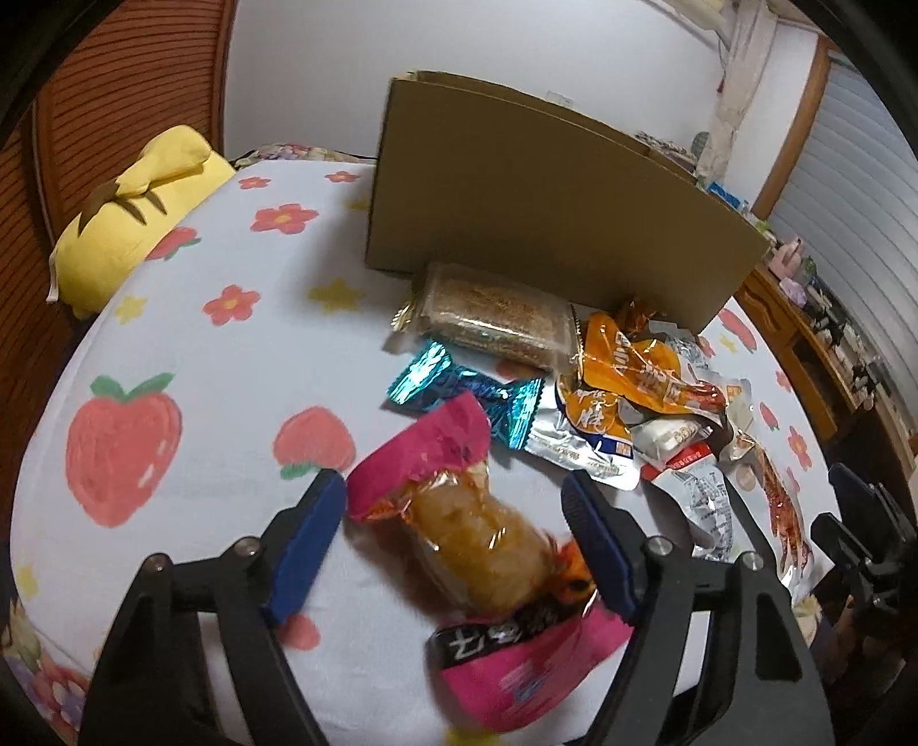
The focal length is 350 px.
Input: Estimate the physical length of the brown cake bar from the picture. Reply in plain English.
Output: It's 95 millimetres long.
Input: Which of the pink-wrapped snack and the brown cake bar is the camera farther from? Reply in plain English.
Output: Looks like the brown cake bar.
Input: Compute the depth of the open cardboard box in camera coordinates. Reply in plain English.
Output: About 174 millimetres from the camera.
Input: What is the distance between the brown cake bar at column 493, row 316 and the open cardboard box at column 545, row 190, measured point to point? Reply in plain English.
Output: Around 80 millimetres, point to point.
